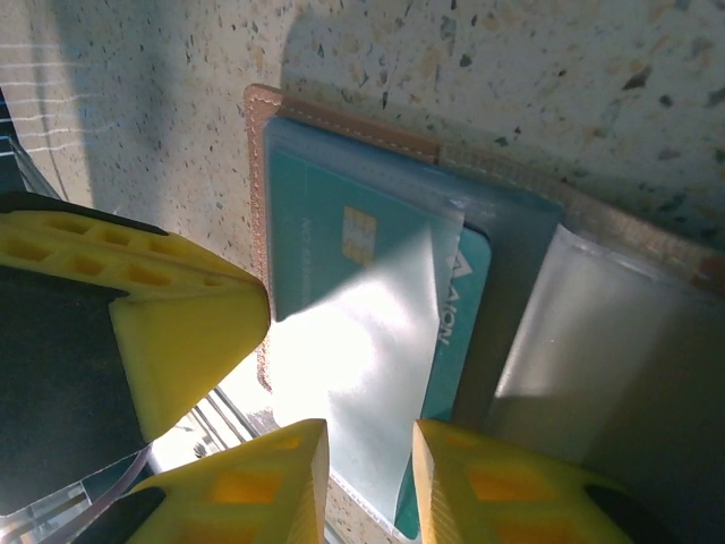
Estimate, in the real 3D scene, the distance from the spot at pixel (309,484) to the spot at pixel (184,75).
A. 9in B. 5in C. 3in
B
In this picture, how far from the camera is the spot at pixel (680,113)?
A. 4in B. 2in C. 8in D. 16in
B
In this picture, how far from the camera is the spot at pixel (184,75)?
A. 6in B. 11in
A
How much is the distance from the spot at pixel (474,47) to the spot at pixel (292,317), in inches?
3in
Is the distance from the camera to the spot at pixel (292,317) smaller than the distance from the camera to the spot at pixel (474,47)?
A. Yes B. No
B
Could you estimate how far the spot at pixel (309,484) is from the camera?
A. 3in B. 4in C. 7in
A
What's the length of the vector from the spot at pixel (680,113) to the spot at pixel (84,68)?
A. 14in B. 10in
B
